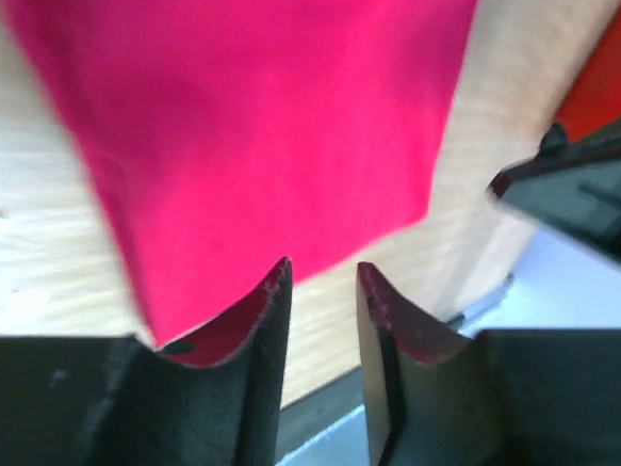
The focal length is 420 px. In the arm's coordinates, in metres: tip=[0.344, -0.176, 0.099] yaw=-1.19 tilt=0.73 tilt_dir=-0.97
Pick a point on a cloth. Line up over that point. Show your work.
Cloth: at (252, 102)
Going straight down, the gripper lands at: (218, 168)
Gap right in the image ≈ 0.023 m
Gap up in the image ≈ 0.025 m
Image right, in the arm's axes = (cos(yaw), sin(yaw)) = (cos(-1.19), sin(-1.19)) = (0.372, -0.928)
Image up, in the arm's axes = (-sin(yaw), cos(yaw)) = (0.928, 0.372)
Move = gap right × image right + gap up × image up = 0.023 × (0.372, -0.928) + 0.025 × (0.928, 0.372) = (0.032, -0.012) m
Goal = tip + move = (0.344, -0.176) + (0.032, -0.012) = (0.376, -0.188) m
Length of the move = √(0.032² + (-0.012)²) = 0.034 m
Already lined up (within 0.02 m)? 0.034 ≥ 0.02, so no
